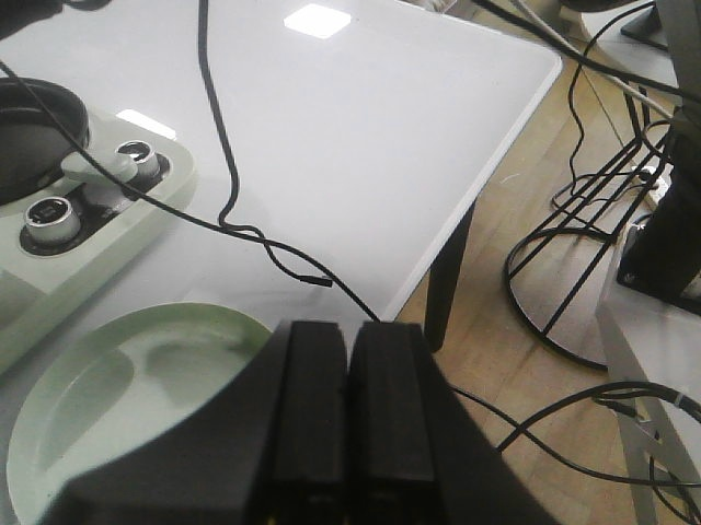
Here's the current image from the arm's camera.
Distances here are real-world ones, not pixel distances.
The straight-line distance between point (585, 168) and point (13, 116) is 1821 mm.
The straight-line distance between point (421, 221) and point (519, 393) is 939 mm.
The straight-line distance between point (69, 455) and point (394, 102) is 499 mm.
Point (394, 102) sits 663 mm from the camera.
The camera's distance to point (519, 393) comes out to 1306 mm.
